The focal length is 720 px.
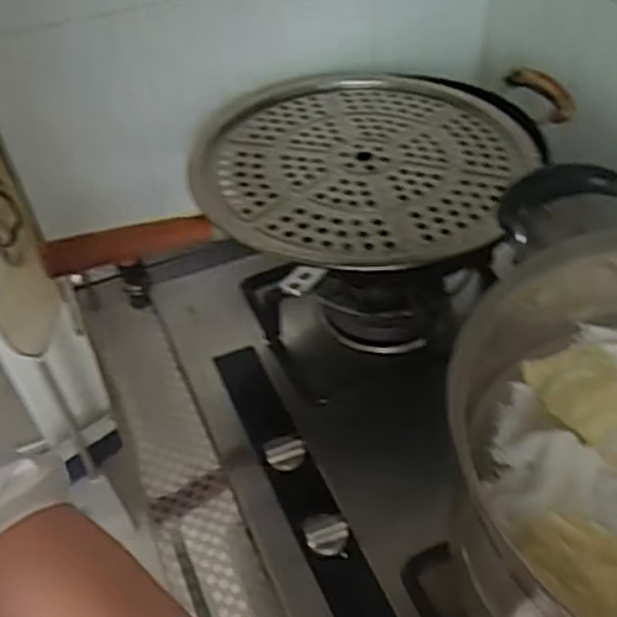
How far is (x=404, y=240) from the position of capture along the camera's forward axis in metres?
0.652

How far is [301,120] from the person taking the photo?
2.641 feet

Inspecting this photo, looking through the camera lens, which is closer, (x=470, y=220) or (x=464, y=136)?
(x=470, y=220)

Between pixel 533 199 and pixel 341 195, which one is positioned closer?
pixel 533 199

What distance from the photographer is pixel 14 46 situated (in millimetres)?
755

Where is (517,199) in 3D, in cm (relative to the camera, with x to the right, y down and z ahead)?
(15.7, -8.1, 54.1)

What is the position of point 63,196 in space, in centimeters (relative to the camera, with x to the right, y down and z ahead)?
(-28.3, -12.7, 88.5)

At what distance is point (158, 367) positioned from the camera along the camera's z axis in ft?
2.805

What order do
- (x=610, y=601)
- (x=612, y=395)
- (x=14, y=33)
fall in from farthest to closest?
(x=14, y=33)
(x=612, y=395)
(x=610, y=601)

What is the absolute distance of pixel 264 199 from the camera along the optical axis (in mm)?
709

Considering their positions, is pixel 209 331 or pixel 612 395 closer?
pixel 612 395

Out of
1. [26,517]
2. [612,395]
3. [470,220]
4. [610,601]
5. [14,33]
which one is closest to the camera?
[26,517]

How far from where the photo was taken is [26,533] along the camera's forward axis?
298 mm

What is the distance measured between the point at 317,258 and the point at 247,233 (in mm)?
80

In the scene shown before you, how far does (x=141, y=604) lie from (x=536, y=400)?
0.335 metres

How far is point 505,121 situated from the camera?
784 millimetres

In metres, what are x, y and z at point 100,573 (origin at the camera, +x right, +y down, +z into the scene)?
(-0.083, 0.106, 0.284)

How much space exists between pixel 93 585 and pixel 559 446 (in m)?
0.321

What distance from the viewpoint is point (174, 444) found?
0.760 m

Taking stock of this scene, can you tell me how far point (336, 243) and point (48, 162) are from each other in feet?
1.289

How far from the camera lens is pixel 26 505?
31.0 cm

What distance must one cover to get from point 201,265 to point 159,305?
7.2 cm

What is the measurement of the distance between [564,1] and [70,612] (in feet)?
2.710
